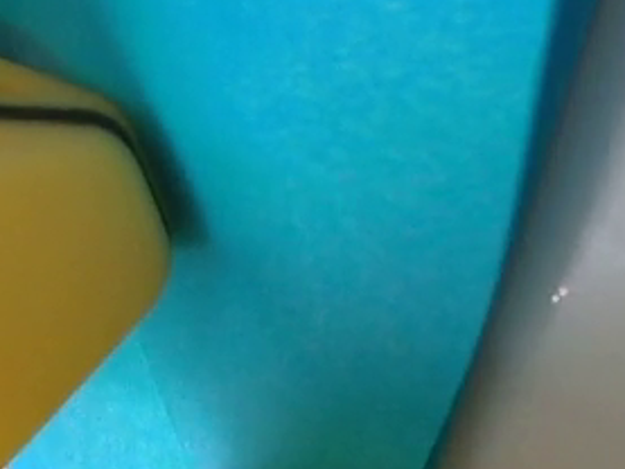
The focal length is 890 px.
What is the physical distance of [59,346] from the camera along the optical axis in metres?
0.07

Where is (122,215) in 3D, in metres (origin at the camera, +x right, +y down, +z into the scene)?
(-0.016, -0.002, 0.074)

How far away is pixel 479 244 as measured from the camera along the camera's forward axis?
0.205ft

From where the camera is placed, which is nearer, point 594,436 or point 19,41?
point 594,436

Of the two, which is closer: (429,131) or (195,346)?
(429,131)

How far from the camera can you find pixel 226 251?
8.0 centimetres

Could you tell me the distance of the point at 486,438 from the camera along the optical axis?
0.07 m

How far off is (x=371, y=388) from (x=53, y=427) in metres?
0.06

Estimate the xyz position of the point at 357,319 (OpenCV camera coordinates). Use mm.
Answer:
(3, 7, 72)

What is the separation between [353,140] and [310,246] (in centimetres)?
1.1

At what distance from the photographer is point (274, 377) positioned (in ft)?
0.27

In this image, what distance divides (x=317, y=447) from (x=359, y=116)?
0.104 feet

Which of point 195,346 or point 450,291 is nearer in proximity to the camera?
point 450,291

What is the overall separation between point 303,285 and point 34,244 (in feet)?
0.07

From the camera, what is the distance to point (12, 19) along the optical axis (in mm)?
92

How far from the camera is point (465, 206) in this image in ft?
0.20

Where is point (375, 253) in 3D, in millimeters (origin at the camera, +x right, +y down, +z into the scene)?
(5, 1, 69)

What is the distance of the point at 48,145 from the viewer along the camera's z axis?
0.229 ft

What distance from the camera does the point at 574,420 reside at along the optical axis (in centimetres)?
6.2

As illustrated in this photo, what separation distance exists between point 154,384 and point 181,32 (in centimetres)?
4.0

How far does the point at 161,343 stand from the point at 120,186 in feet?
0.08
